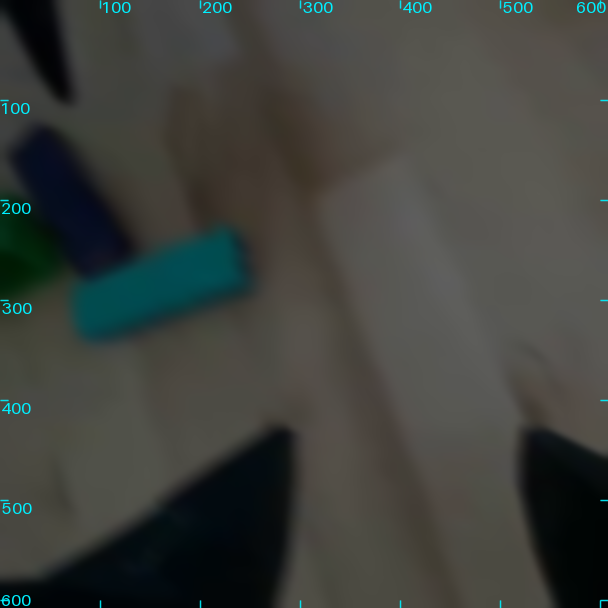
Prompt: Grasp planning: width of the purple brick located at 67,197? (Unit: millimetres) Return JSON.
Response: {"result_mm": 27}

